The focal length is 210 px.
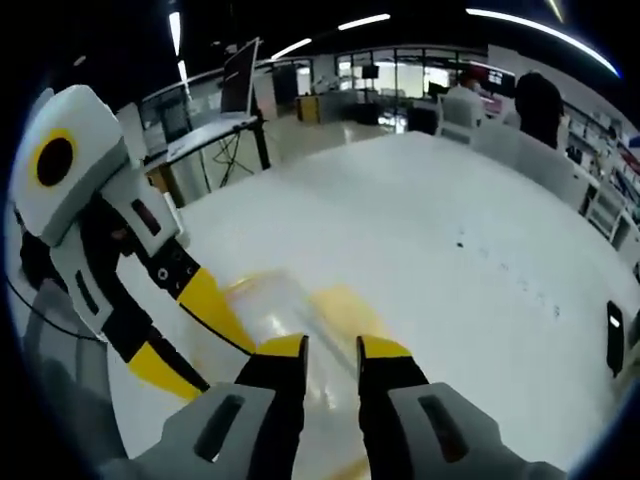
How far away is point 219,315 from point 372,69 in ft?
16.498

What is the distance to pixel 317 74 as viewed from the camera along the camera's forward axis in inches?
157.47

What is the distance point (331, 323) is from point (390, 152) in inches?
21.64

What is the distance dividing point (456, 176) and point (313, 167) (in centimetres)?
37.5

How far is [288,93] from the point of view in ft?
13.724

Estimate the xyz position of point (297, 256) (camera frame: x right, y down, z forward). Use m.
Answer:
(-0.043, 0.019, 0.293)

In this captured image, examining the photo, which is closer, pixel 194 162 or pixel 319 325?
pixel 319 325

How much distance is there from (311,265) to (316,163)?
1.184ft

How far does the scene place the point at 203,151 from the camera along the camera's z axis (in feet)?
2.388

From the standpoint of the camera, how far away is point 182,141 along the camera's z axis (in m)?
0.517

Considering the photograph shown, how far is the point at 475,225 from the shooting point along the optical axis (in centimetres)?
31.1

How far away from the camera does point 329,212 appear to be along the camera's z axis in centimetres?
36.5

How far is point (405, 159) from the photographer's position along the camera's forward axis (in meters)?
0.537

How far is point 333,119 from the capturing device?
166.74 inches

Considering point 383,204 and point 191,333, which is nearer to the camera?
point 191,333

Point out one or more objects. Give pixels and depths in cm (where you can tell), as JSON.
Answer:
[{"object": "clear container", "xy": [275, 316]}, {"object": "yellow latch", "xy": [345, 301], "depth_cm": 23.3}, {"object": "white table", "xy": [419, 210], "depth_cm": 35.1}]

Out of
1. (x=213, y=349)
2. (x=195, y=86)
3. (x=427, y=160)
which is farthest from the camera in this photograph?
(x=195, y=86)

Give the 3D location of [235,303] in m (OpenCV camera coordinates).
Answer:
(-0.116, 0.075, 0.239)
